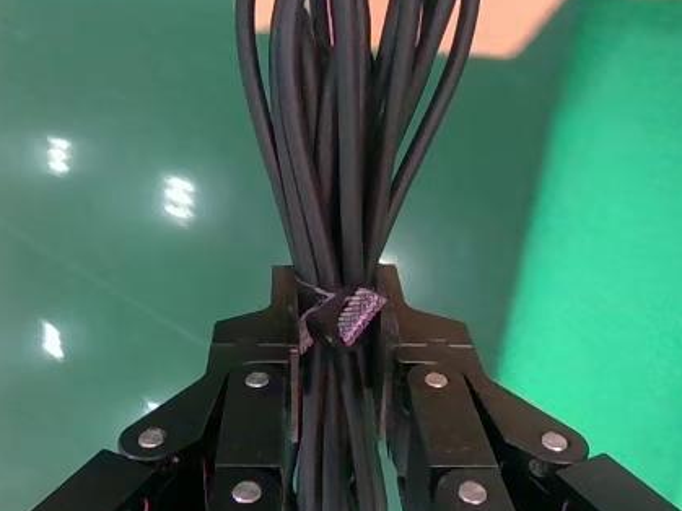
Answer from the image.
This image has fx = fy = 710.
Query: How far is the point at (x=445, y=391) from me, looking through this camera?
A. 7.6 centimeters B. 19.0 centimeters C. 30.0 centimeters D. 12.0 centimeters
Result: D
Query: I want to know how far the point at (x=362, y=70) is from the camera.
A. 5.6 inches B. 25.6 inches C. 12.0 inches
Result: A
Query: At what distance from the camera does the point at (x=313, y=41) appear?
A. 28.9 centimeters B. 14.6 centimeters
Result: B
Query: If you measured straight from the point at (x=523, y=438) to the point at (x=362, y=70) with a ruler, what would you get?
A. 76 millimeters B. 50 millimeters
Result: A
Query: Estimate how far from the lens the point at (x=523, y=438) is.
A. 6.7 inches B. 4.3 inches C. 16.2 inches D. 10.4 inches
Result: B
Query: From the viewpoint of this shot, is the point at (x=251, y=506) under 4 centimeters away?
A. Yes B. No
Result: B
